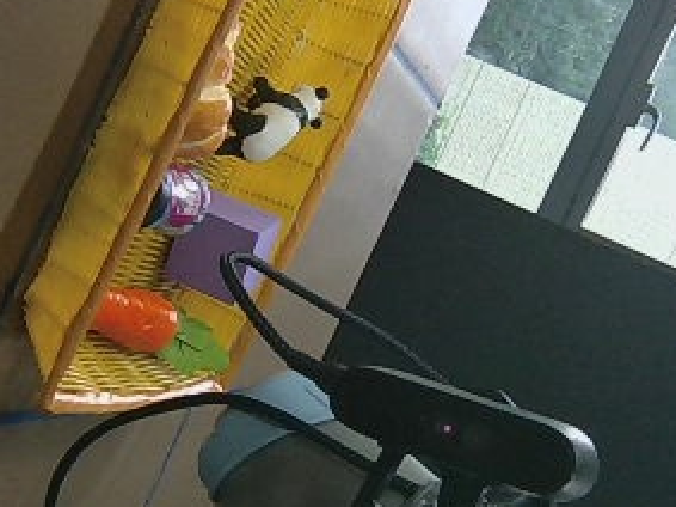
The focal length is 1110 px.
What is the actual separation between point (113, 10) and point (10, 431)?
29.4 centimetres

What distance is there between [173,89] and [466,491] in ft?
1.261

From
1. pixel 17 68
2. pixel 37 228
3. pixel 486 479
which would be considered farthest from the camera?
pixel 37 228

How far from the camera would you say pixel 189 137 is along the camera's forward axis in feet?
2.274

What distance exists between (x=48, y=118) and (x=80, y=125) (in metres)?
0.033

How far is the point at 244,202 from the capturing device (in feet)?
2.938

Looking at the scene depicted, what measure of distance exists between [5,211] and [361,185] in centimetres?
67.6

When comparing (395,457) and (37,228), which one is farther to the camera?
(37,228)

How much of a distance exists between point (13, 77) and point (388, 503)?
34.0 cm

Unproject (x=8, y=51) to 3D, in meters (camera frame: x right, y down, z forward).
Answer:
(-0.168, -0.103, 0.574)

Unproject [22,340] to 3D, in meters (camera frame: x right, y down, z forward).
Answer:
(-0.201, 0.056, 0.713)

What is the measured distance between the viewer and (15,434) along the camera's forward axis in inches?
29.78

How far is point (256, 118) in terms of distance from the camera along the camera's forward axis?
2.664 ft

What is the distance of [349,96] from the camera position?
90.5cm

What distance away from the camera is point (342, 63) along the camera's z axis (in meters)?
0.902

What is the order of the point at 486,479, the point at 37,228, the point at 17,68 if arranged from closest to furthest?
the point at 486,479
the point at 17,68
the point at 37,228

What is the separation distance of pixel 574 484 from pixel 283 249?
1.986 feet

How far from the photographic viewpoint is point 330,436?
0.434m

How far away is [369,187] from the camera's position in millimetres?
1298

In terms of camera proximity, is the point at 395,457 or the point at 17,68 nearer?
the point at 395,457

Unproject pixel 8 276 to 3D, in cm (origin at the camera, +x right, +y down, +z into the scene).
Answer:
(-19.6, 1.4, 66.5)

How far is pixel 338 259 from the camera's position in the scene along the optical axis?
1314 mm
